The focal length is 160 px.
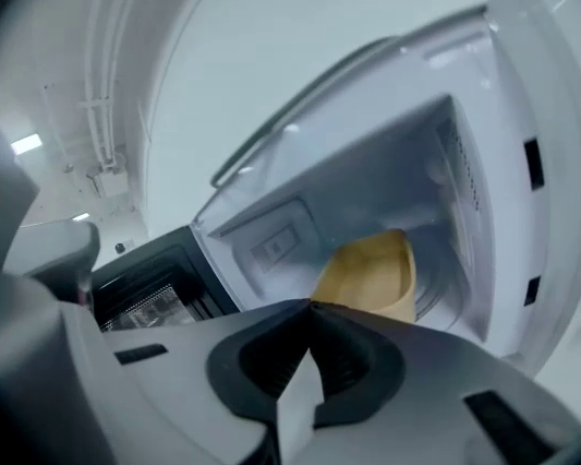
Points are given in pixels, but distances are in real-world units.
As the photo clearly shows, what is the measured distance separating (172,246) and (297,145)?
0.722 feet

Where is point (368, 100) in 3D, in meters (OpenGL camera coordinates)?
(0.038, 0.065, -0.061)

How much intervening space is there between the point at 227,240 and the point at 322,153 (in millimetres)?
219

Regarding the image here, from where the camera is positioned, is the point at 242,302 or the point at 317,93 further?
the point at 242,302

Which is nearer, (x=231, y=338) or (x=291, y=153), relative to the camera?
(x=231, y=338)

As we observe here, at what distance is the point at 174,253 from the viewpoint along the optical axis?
0.699 feet

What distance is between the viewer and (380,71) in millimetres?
50

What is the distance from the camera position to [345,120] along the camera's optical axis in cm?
7.3

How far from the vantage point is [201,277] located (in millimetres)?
231

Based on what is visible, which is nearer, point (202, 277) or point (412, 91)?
point (412, 91)

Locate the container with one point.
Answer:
[371, 270]

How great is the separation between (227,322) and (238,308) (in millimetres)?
199

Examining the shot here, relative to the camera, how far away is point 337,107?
0.072 meters

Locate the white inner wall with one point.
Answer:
[461,191]

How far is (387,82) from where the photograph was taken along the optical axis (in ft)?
0.169

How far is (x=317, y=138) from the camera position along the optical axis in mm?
87

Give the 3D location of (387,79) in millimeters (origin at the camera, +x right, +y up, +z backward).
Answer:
(44, 73, -51)

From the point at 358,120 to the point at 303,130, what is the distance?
0.111ft

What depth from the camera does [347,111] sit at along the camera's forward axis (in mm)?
70
